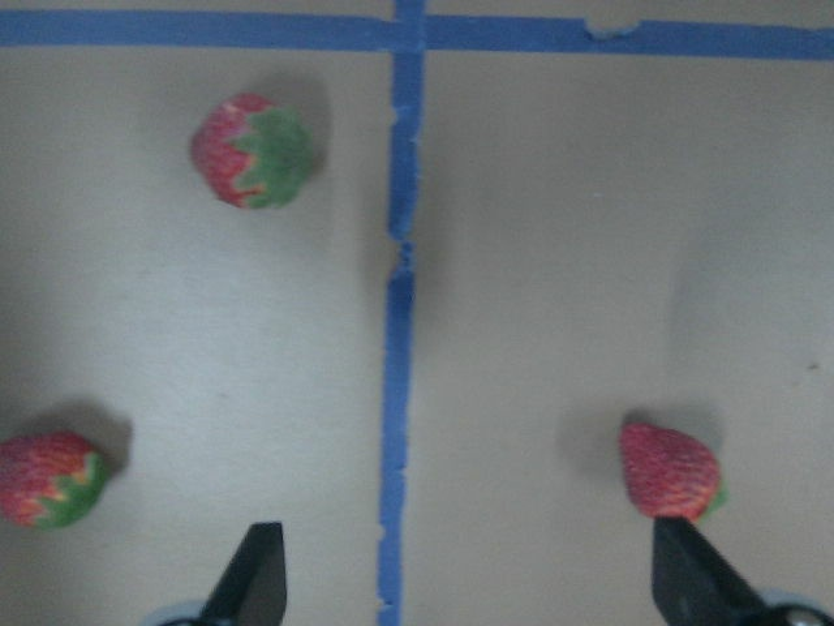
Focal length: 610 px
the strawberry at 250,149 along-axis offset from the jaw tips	1.2 cm.
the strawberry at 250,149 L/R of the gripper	Left.
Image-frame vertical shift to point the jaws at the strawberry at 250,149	Up.
